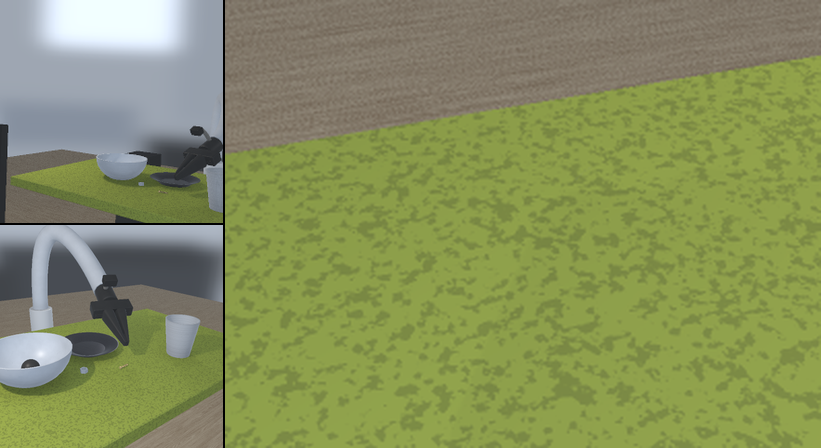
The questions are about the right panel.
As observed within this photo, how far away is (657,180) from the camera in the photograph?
1.026ft

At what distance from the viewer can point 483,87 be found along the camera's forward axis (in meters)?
2.13

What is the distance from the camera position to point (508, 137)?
1.093ft

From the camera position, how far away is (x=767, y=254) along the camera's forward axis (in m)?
0.28

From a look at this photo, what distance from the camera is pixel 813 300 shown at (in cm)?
26.8

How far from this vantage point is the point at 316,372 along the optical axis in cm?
24.6

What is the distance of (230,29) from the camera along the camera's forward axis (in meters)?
2.35
